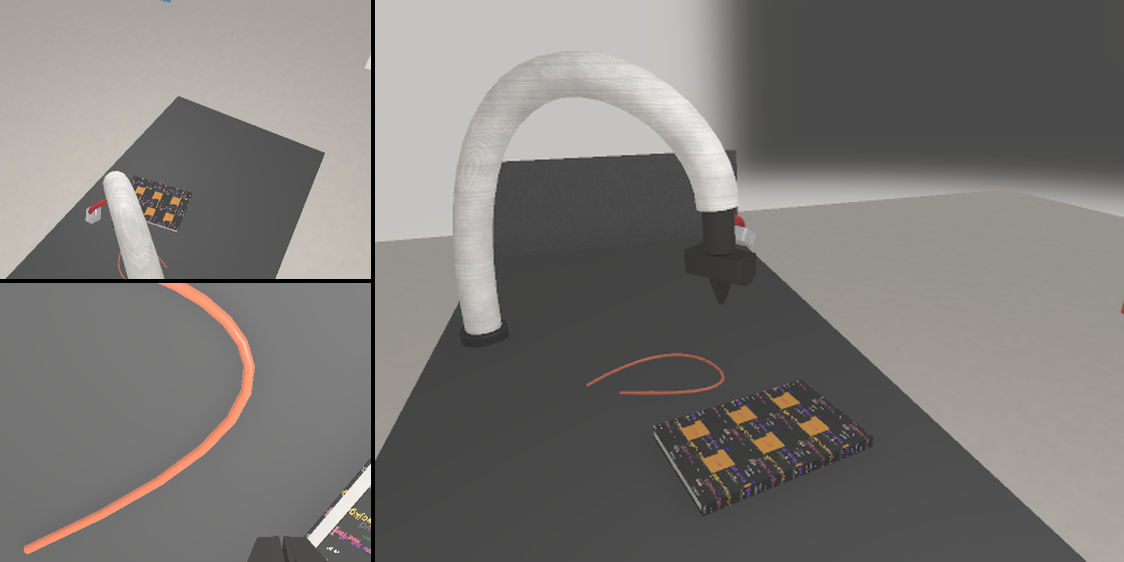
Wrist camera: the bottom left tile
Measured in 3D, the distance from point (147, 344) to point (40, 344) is 0.047 m.
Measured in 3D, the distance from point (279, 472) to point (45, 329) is 0.126 m.
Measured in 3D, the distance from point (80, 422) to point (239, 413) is 0.074 m.
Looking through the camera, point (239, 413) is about 0.228 m away.
